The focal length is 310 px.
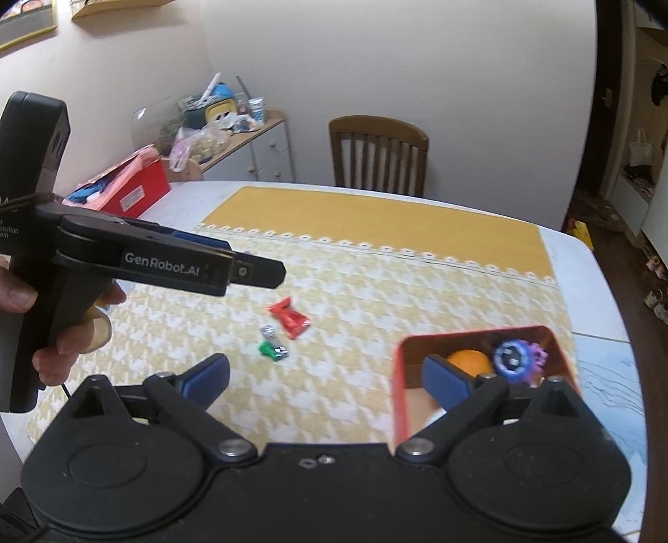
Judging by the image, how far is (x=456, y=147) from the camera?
107.9 cm

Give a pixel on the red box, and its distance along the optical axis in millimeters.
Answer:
(399, 376), 262 millimeters

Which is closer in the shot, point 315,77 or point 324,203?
point 324,203

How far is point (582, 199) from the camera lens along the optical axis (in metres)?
2.00

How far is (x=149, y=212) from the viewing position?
27.57 inches

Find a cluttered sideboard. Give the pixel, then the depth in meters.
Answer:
(234, 138), 1.018 meters

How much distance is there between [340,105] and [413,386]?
1.17 metres

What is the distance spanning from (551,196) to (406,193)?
0.66 m

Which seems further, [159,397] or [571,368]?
[571,368]

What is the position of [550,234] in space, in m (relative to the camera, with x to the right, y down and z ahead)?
(0.443, -0.101, 0.499)

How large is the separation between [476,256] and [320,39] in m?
1.06

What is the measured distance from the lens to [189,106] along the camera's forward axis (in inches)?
37.82

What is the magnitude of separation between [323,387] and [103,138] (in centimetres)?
98.6

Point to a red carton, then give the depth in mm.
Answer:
(134, 188), 656 mm

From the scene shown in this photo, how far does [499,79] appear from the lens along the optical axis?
0.83 m

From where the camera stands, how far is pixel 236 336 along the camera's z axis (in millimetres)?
387

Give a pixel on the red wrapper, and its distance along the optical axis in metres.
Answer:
(289, 320), 0.382 metres

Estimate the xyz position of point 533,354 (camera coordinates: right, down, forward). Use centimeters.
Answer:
(21.0, 7.1, 26.2)

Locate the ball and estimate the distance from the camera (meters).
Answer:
(468, 361), 0.268 meters

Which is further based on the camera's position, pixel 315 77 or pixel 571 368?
pixel 315 77

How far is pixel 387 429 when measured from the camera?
0.932 ft

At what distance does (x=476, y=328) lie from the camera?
362mm
